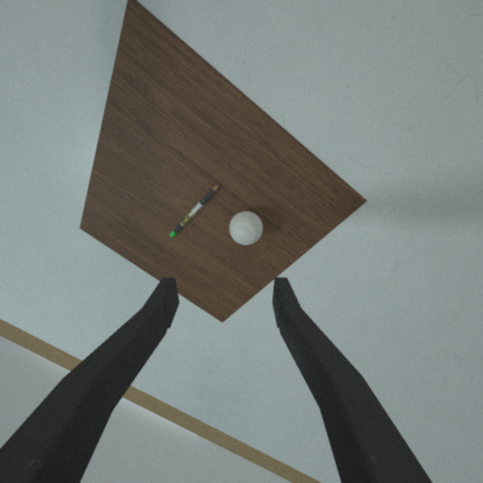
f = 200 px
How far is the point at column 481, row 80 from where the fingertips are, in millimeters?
270 millimeters
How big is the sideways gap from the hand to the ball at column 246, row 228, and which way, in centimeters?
right: 1.8 centimeters
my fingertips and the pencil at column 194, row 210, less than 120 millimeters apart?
no
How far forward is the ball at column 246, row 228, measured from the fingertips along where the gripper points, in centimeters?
10.1 centimeters
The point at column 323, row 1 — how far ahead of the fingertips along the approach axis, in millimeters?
116 millimeters
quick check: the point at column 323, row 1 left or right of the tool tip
right
